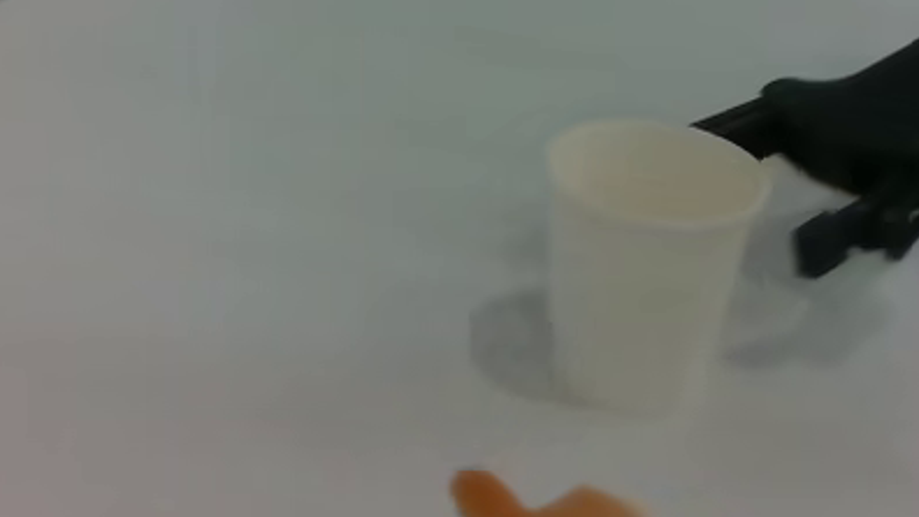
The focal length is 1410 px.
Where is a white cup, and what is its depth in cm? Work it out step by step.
Position in the image: (634, 277)
Edges: (659, 124), (659, 411)
Apparent span = 411 − 124 = 287 px
Real span ≈ 9.7 cm
Distance = focal length × real span / apparent span = 1410 × 9.7 / 287 = 47.7 cm
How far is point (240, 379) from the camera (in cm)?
47.3
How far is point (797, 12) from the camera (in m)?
0.838
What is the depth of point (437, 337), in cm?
50.5
